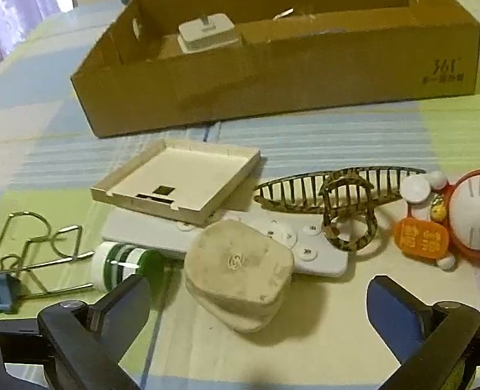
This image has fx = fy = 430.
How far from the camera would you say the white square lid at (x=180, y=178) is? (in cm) ~29.8 cm
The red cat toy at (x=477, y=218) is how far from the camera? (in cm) ~19.1 cm
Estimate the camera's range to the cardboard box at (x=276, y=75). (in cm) ~32.7 cm
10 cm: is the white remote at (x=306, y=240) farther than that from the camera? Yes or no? yes
